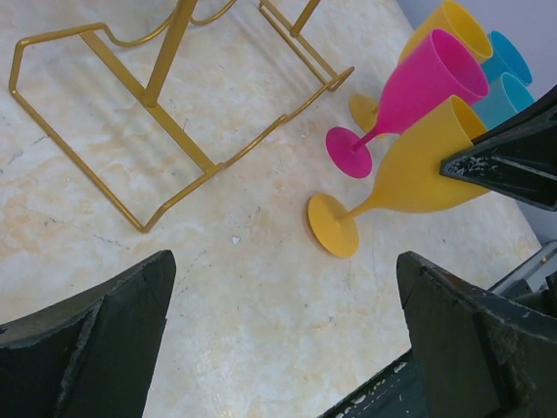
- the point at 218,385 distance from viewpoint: 28 cm
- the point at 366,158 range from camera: 50 cm
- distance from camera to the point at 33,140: 29 cm
